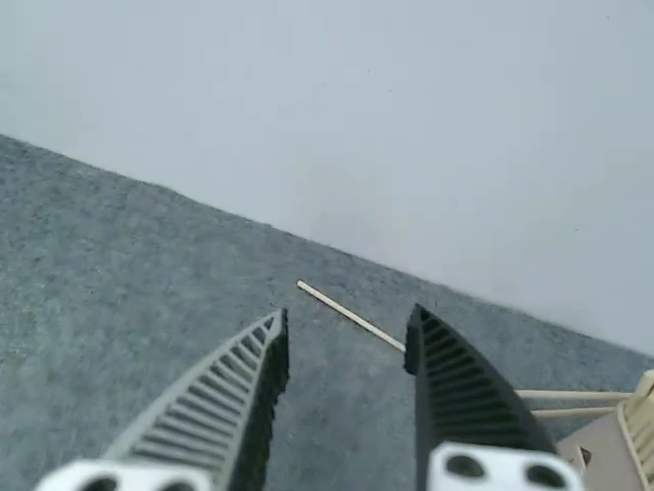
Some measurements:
What's the distance from my viewpoint to point column 329, row 38?
a: 55.1 cm b: 36.3 cm
b
Tell me the distance from the viewpoint to point column 345, row 98.
a: 75.0 cm b: 39.4 cm
b
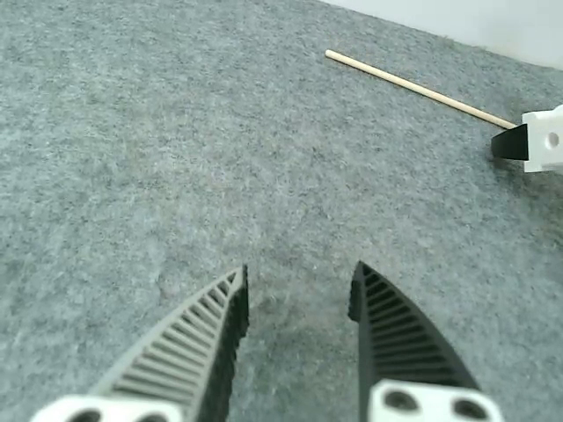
What's the distance from my viewpoint to point column 322, row 69?
a: 19.5 cm b: 33.5 cm c: 11.4 cm
b
Tell me the distance from the viewpoint to point column 341, row 90.
a: 32.5 cm b: 4.0 cm c: 8.1 cm d: 16.2 cm
a
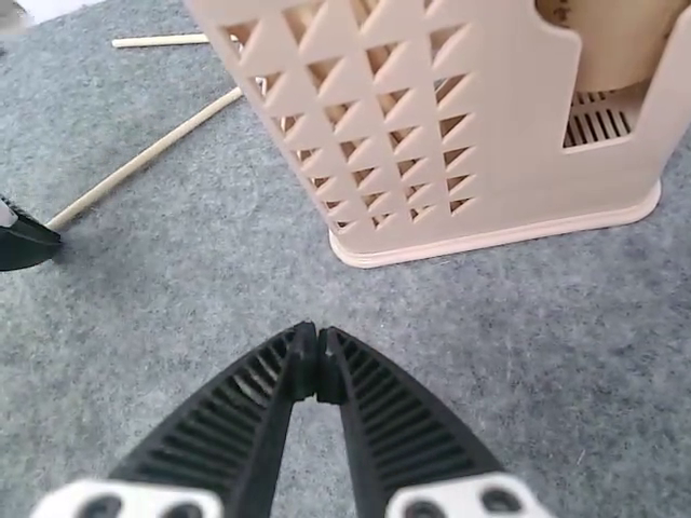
What's the distance from my viewpoint to point column 228, row 220?
a: 26.0 cm b: 5.1 cm c: 8.8 cm d: 15.1 cm
a
Tell me the distance from the viewpoint to point column 299, row 58.
a: 18.2 cm b: 12.4 cm
b
